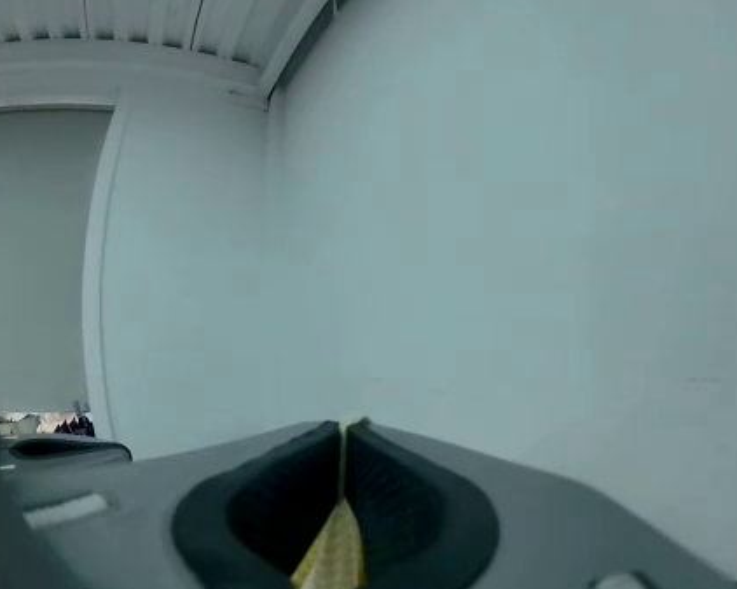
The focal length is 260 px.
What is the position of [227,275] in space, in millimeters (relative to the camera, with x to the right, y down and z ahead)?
(-774, -106, 1333)

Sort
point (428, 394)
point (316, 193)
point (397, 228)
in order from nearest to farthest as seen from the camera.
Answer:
1. point (428, 394)
2. point (397, 228)
3. point (316, 193)

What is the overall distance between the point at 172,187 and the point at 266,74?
974mm

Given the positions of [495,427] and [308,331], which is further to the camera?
[308,331]

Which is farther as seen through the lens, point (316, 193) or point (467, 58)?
point (316, 193)

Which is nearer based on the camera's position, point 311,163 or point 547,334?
point 547,334

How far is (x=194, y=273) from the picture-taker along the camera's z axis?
123.4cm

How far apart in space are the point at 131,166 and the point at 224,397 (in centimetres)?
140.5

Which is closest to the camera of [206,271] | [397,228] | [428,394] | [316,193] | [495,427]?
[495,427]

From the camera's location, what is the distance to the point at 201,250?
1.265 metres

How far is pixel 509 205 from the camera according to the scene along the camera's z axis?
0.498 meters

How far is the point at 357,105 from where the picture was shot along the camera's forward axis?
882 mm

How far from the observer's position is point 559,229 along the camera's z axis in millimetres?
424

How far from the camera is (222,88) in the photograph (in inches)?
54.04

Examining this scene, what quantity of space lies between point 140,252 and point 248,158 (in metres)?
0.869

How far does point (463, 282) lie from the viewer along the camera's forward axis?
0.585 metres

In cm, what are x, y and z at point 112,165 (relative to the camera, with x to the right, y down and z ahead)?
(-140.5, -72.5, 98.7)

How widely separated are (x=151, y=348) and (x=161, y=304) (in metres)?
0.231

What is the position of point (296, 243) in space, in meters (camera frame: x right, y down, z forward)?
(-0.343, -0.242, 1.207)

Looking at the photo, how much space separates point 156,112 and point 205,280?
113.9 centimetres

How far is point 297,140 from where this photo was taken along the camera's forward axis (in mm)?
1270

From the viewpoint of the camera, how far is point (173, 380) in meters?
1.112

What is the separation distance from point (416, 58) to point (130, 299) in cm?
160.0
